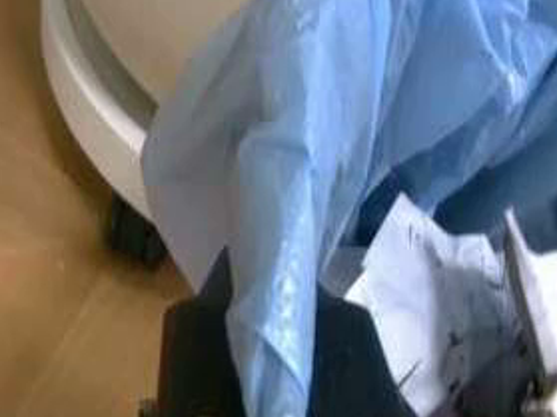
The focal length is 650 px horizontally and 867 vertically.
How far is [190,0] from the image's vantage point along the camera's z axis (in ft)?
1.134

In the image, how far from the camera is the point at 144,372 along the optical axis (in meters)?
0.476

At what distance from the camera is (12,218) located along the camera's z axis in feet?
1.640

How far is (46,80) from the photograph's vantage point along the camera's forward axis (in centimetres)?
57.1

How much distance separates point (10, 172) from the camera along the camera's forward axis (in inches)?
20.41

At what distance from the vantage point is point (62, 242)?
19.84 inches

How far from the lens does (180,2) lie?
349mm

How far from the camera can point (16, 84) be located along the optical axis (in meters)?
0.559
